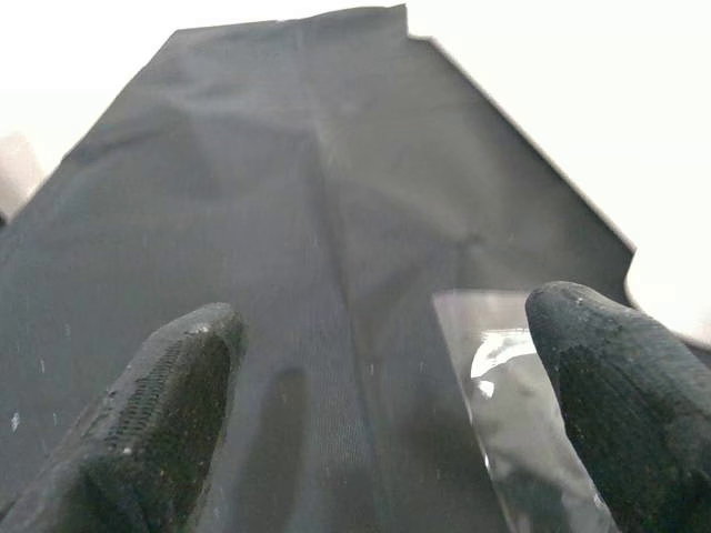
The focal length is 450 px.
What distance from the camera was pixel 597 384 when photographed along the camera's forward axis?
0.07 m

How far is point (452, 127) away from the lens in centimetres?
33.8

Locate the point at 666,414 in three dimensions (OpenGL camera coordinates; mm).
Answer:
(41, -21, -62)

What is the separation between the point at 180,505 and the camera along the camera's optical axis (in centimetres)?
6.8

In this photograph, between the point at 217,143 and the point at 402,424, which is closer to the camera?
the point at 402,424

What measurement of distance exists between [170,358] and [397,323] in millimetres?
130

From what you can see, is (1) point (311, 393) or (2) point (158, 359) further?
(1) point (311, 393)

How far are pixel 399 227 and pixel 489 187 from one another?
0.07 metres

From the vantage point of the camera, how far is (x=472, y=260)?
22.6 centimetres

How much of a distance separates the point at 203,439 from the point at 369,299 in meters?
0.13

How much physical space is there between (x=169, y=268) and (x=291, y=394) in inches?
3.88

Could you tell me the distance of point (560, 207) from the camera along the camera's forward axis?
0.26m

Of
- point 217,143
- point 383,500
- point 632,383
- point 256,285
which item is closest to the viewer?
point 632,383

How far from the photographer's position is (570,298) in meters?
0.09

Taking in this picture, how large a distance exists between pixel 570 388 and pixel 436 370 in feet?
0.32

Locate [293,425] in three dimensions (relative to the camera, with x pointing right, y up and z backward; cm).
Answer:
(-2.4, -5.9, -16.2)

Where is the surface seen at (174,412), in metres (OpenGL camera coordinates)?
(-0.028, -0.023, -0.068)

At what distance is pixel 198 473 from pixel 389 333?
4.85 inches

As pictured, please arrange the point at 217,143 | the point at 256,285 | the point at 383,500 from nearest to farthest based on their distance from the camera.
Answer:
the point at 383,500 < the point at 256,285 < the point at 217,143

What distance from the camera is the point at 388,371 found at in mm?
177

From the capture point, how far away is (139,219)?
0.843 feet

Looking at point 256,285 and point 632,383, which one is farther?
point 256,285

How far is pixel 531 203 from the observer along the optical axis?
26.4 cm
